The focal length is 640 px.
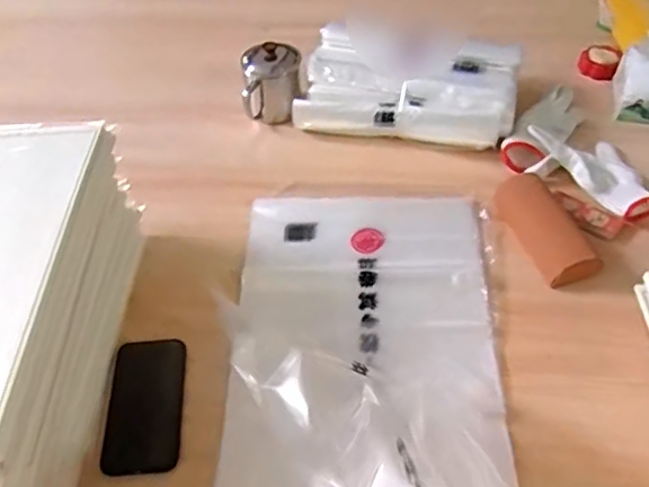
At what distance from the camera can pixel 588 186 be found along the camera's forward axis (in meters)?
0.82

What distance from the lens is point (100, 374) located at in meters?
0.67

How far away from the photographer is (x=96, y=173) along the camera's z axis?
662 millimetres

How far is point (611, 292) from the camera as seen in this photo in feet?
2.42

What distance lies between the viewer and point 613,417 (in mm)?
663

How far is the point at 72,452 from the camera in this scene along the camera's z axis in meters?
0.60

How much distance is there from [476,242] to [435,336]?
0.496ft

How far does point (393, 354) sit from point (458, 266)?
14.5 centimetres

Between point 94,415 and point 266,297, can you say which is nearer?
point 94,415

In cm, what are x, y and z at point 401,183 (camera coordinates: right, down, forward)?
(11.4, -9.0, 95.6)

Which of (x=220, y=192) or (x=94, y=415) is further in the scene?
(x=220, y=192)

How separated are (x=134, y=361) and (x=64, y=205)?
0.20 metres

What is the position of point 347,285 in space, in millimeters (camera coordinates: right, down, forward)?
(27, 51, 767)

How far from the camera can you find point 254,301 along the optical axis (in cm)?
75.7

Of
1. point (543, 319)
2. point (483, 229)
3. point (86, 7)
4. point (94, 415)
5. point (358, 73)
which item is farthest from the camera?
point (86, 7)

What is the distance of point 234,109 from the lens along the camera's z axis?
1007mm

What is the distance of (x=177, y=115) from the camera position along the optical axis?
0.98m

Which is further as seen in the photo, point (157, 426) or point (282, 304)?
point (282, 304)

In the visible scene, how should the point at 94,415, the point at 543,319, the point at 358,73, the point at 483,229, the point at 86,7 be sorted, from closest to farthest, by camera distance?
the point at 94,415 < the point at 543,319 < the point at 483,229 < the point at 358,73 < the point at 86,7

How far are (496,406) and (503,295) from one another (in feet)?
0.50

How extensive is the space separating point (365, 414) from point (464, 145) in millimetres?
502

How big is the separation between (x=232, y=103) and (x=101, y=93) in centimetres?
20.8

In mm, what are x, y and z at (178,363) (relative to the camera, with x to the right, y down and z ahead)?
(-162, 133, 698)
